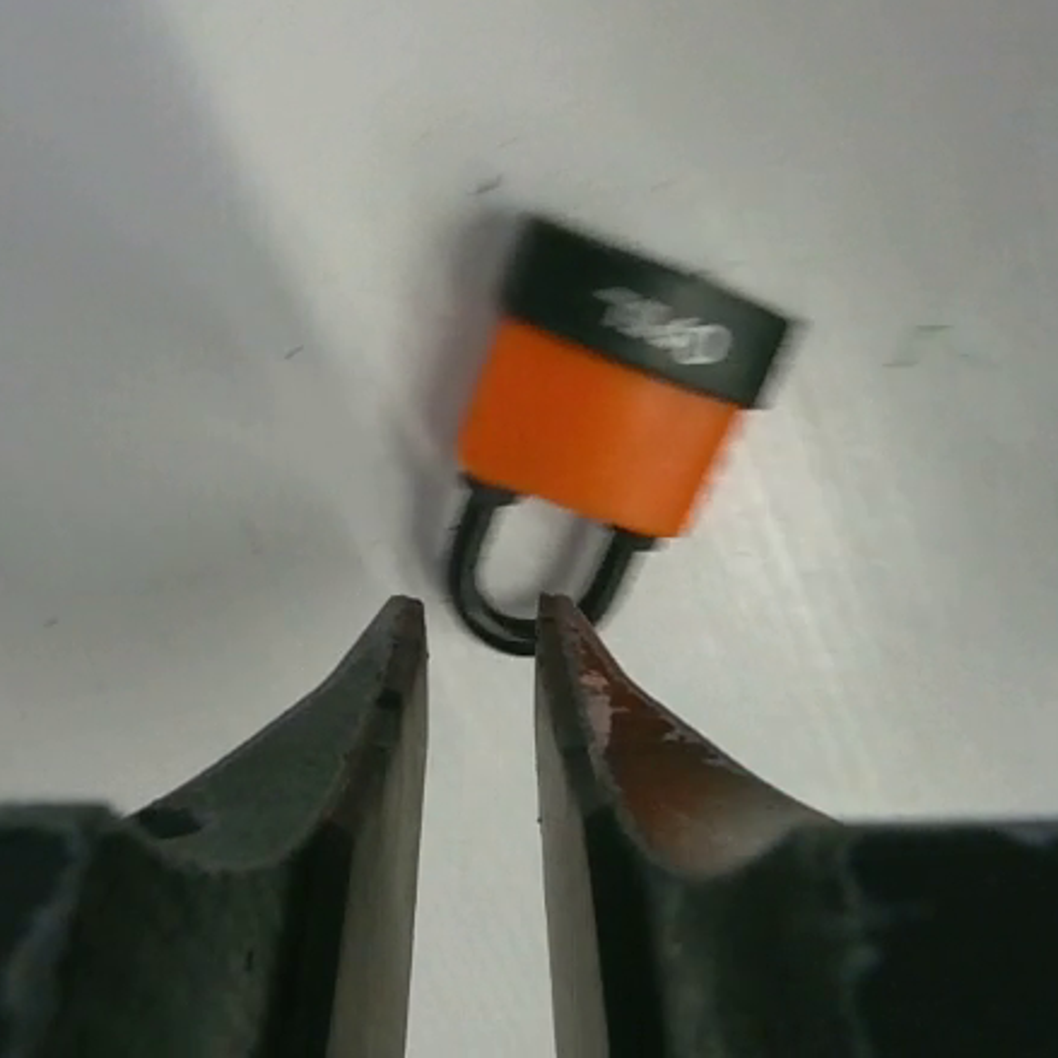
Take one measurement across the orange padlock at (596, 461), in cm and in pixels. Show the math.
Real span ~ 3.9 cm
Opposite edges: (468, 415), (697, 498)
Span in the image = sqrt((697 - 468)**2 + (498 - 415)**2) = 244 px
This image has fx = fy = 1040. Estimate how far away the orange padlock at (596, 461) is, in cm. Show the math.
Depth = focal length * real span / span in the image = 1040 * 3.9 / 244 = 16.6 cm
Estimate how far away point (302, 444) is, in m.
0.18
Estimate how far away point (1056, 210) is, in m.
0.18
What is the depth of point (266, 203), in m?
0.17
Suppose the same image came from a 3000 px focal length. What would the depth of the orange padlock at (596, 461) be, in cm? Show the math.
Depth = focal length * real span / span in the image = 3000 * 3.9 / 244 = 48.0 cm
